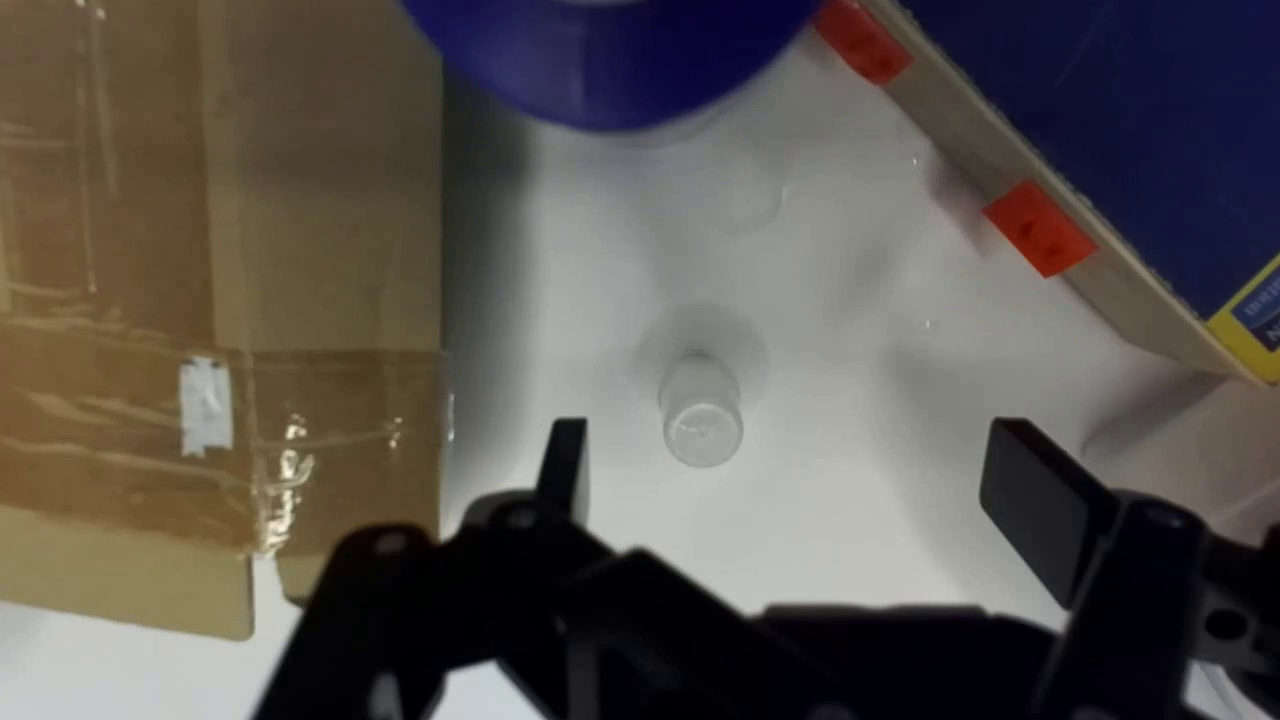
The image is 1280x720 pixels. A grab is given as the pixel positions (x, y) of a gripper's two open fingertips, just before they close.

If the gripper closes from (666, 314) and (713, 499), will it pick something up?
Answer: Yes

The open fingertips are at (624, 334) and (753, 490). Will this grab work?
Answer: Yes

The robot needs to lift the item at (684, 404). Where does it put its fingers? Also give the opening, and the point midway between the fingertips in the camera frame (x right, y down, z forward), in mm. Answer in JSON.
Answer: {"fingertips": [[625, 418], [772, 393]], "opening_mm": 44, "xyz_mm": [15, 13, 218]}

